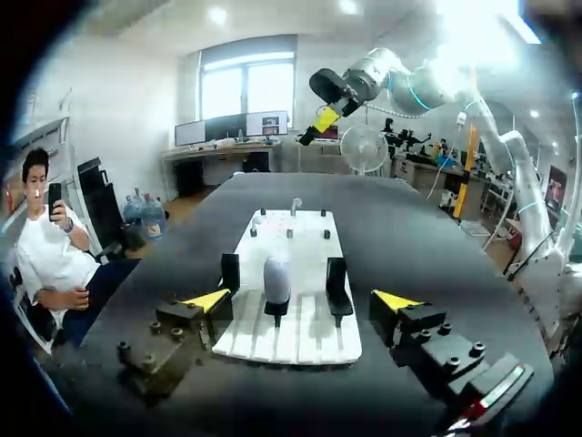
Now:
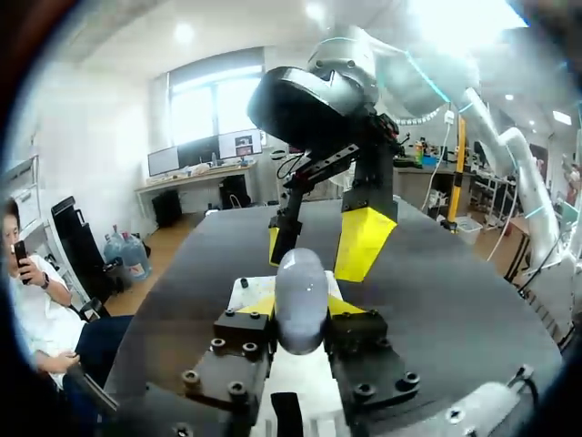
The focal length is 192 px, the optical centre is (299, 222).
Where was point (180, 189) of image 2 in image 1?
[204, 161]
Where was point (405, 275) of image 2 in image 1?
[390, 225]
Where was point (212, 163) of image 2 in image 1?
[238, 139]
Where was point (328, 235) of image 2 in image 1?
[334, 194]
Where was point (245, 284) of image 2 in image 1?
[263, 213]
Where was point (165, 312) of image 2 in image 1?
[194, 230]
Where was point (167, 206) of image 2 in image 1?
[189, 176]
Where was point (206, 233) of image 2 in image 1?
[234, 186]
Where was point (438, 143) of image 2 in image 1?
[459, 147]
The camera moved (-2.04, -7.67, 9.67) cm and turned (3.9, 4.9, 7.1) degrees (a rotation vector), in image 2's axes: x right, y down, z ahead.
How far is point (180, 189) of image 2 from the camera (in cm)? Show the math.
Same point in image 1: (204, 161)
Lens distortion: too large to triangulate
Depth by eye ≈ 246.3 cm
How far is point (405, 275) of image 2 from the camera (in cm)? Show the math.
Same point in image 1: (390, 225)
Lens distortion: too large to triangulate
Depth by eye ≈ 27.4 cm
